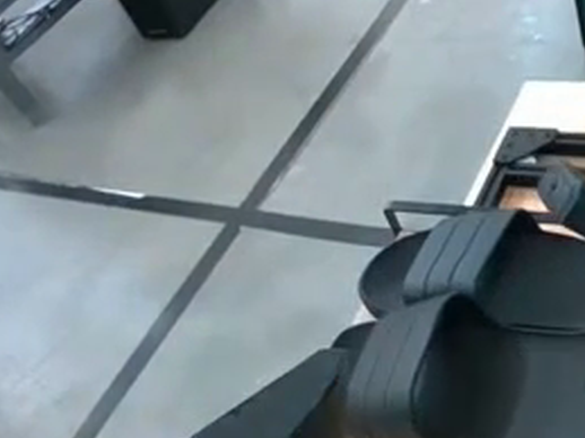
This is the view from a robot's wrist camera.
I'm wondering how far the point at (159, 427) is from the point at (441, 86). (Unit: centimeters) 146.0
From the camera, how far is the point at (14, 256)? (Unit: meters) 2.843
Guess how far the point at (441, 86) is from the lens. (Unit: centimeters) 256.6
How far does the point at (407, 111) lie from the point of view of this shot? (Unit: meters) 2.543
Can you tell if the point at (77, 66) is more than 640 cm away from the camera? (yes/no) no
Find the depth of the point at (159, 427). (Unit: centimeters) 198.0
